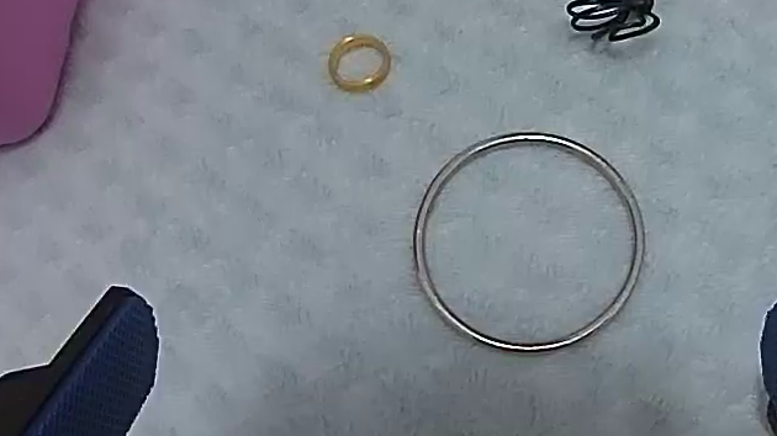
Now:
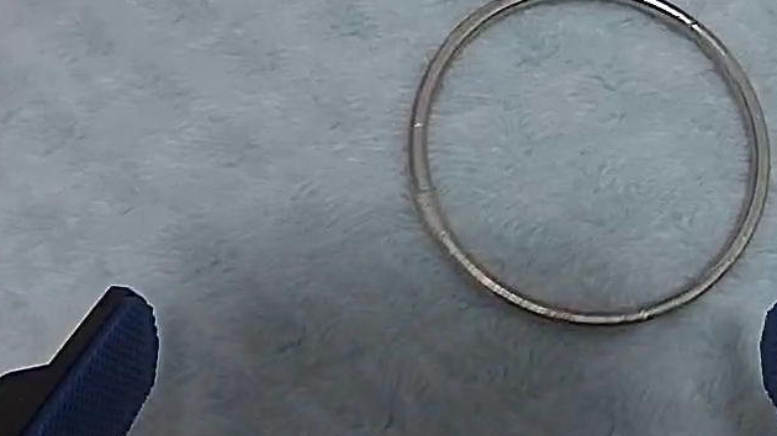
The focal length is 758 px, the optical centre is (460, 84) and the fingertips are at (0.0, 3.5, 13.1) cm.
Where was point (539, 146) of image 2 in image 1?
[493, 243]
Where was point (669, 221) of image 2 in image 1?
[574, 288]
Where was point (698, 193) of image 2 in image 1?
[595, 271]
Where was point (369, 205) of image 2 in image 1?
[389, 281]
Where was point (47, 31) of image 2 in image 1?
[177, 174]
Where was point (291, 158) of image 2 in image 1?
[341, 254]
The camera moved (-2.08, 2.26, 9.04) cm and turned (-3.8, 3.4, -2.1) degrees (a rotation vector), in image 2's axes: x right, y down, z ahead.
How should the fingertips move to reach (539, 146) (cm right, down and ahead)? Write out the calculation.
Match in image 1: (493, 243)
Lens distortion: small
Corrected for the turn = (493, 243) rotated by (3.8, -3.4, 2.1) degrees = (443, 191)
Parallax in x = 443 - 539 = -96 px
Pixels from centre = 443 - 460 = -17 px
Depth = (focal length × move right - pixels from centre × move ahead) / parallax = (758 × (-2.08) - (-17) × 9.04) / (-96) = (-1576.64 - (-153.68)) / (-96) = -1422.96 / (-96) = 14.8 cm
Right of the camera = (x - centre x) × depth / focal length = (539 - 460) × 14.8 / 758 = 1.5 cm
Down from the camera = (y - centre y) × depth / focal length = (146 - 84) × 14.8 / 758 = 1.2 cm
Offset = (right, down, depth) - fingertips = (1.5, 1.2, 14.8) - (0.0, 3.5, 13.1) = (1.5, -2.3, 1.7) cm
Between the fingers? no
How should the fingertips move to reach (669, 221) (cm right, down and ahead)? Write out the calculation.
Match in image 1: (574, 288)
Lens distortion: small
Corrected for the turn = (574, 288) rotated by (3.8, -3.4, 2.1) degrees = (520, 237)
Parallax in x = 520 - 669 = -149 px
Pixels from centre = 520 - 460 = 60 px
Depth = (focal length × move right - pixels from centre × move ahead) / parallax = (758 × (-2.08) - 60 × 9.04) / (-149) = (-1576.64 - 542.4) / (-149) = -2119.04 / (-149) = 14.2 cm
Right of the camera ≈ 4.1 cm
Down from the camera ≈ 2.7 cm
Offset = (right, down, depth) - fingertips = (4.1, 2.7, 14.2) - (0.0, 3.5, 13.1) = (4.1, -0.8, 1.1) cm
Between the fingers? maybe
